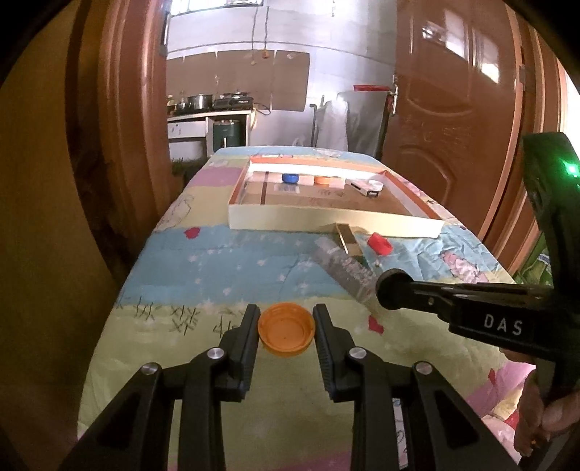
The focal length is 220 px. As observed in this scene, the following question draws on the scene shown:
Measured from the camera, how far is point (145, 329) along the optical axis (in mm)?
143

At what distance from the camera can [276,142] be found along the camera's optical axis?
2020 mm

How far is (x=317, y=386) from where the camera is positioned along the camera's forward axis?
12.7 centimetres

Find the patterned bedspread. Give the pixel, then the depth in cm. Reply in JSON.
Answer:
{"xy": [217, 261], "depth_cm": 21.5}

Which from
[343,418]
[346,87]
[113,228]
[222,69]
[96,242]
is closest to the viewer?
[343,418]

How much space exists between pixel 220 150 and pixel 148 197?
0.456 meters

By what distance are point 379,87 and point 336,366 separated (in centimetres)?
194.2

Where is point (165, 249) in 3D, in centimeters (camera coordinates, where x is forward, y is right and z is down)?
(22.2, -13.6, -0.4)

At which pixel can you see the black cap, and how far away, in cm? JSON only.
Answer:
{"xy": [393, 290], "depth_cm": 14.6}

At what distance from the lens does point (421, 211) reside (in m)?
0.321

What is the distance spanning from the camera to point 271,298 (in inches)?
7.26

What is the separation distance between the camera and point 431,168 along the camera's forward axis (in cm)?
72.7

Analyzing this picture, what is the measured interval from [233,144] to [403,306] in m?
1.864

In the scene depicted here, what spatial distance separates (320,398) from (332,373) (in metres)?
0.068

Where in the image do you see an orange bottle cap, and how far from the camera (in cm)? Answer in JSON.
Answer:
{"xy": [286, 332], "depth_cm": 11.2}

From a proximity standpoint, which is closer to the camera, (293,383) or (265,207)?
(293,383)

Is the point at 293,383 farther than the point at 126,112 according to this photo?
No

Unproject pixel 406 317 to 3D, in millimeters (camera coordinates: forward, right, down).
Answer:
(173, 106, 57)

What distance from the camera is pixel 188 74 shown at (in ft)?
4.844

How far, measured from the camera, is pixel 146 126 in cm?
21.1
